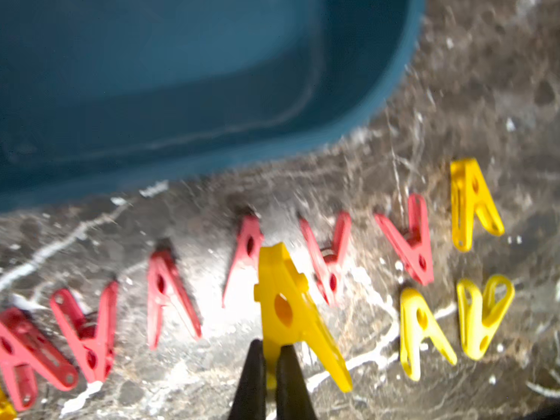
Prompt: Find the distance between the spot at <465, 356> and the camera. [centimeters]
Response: 20.6

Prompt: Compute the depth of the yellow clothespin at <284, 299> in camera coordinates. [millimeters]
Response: 75

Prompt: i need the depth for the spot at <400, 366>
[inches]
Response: 7.7

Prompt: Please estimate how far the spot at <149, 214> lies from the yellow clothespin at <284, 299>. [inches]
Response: 4.2

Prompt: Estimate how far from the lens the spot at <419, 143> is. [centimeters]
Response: 16.9

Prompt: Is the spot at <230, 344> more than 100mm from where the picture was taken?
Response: Yes

